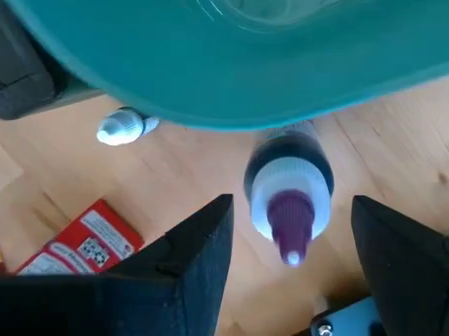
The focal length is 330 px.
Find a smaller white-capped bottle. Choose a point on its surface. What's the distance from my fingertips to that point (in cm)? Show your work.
Where the fingertips would meet: pixel (296, 210), depth ~ 10.9 cm
Smaller white-capped bottle: pixel (126, 126), depth ~ 16.3 cm
Forward = object depth - fingertip depth = 16.3 - 10.9 = 5.4 cm
Right of the fingertips ~ -8.0 cm
Down from the fingertips ~ -3.3 cm
Distance = sqrt(forward**2 + right**2 + down**2) = sqrt(5.4**2 + (-8.0)**2 + (-3.3)**2) = 10.2 cm
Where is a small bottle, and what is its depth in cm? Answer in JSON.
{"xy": [288, 198], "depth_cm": 9.7}
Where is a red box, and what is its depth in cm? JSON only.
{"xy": [82, 241], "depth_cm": 17.7}
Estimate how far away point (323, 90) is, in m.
0.076
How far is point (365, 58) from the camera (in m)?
0.091
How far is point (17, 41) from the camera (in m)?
0.105
